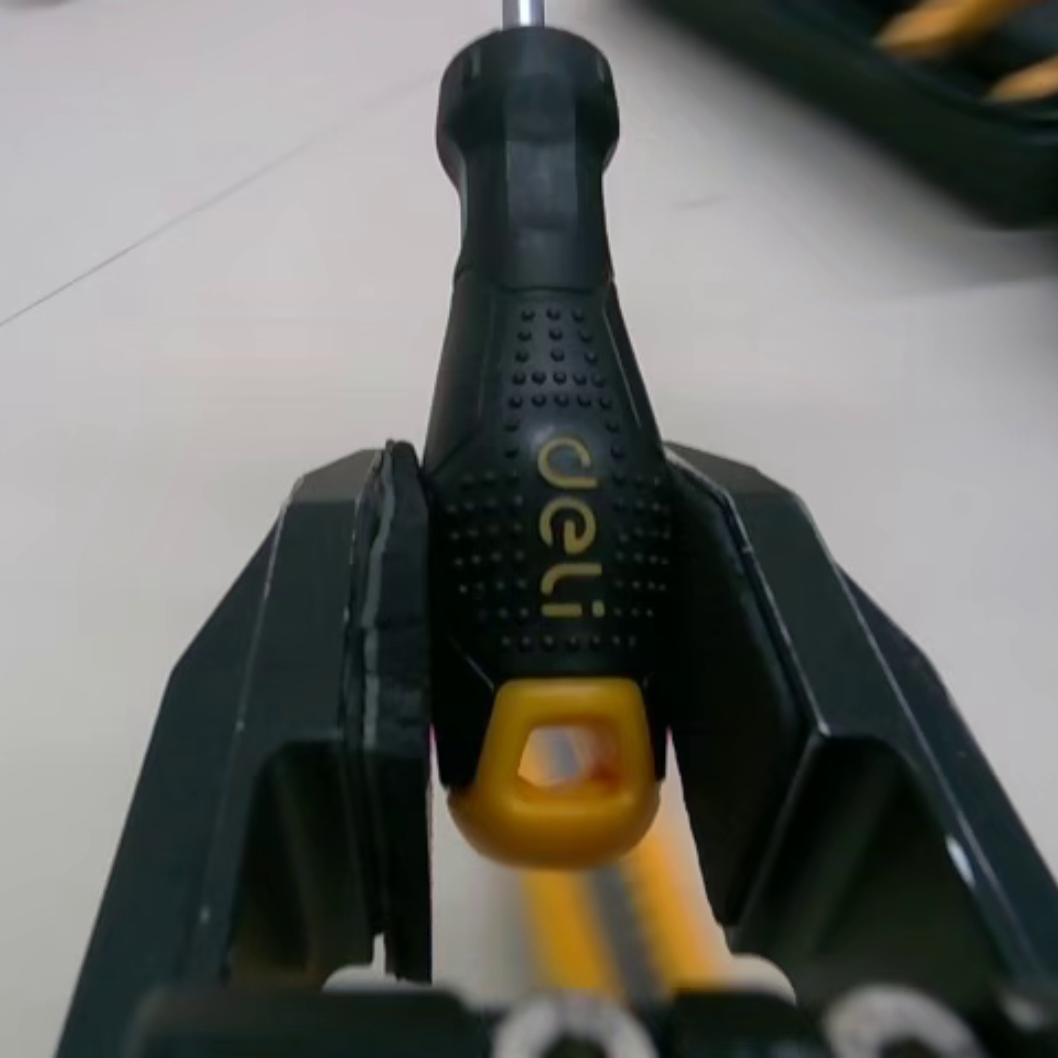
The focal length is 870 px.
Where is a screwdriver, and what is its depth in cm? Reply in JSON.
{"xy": [549, 486], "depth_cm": 7.6}
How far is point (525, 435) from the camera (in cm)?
7.8
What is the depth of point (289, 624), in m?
0.061
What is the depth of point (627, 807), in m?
0.073
